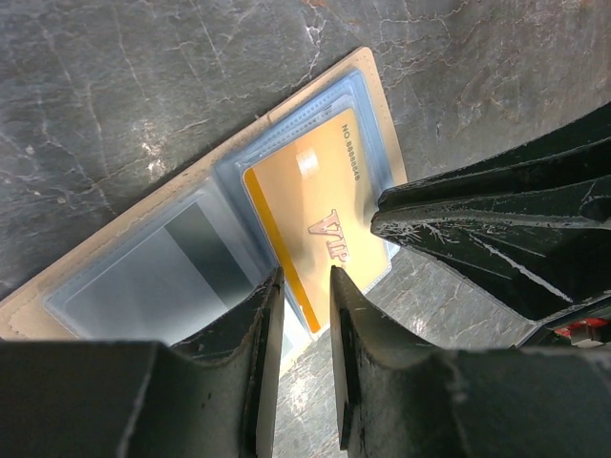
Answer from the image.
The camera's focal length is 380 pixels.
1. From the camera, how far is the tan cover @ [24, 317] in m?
0.105 metres
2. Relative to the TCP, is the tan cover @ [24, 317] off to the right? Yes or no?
no
